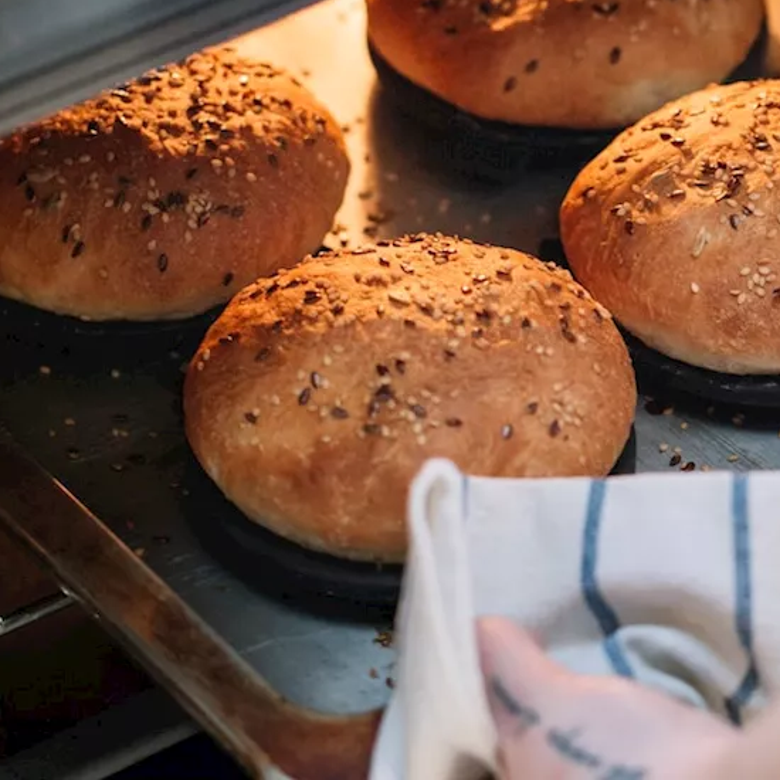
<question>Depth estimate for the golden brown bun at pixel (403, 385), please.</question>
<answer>Measured from the camera, the golden brown bun at pixel (403, 385) is 72.2 cm away.</answer>
